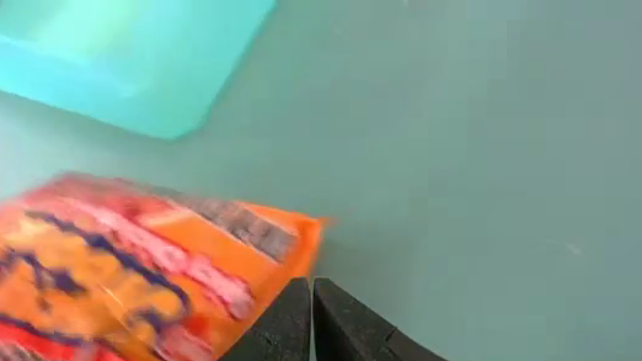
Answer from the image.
Question: So is the red packet at pixel 112,290 left of the fingers, or right of them?
Answer: Left.

Question: How far does the hand have to reach forward to get level with the red packet at pixel 112,290? [inches]
Answer: Roughly 0.5 in.

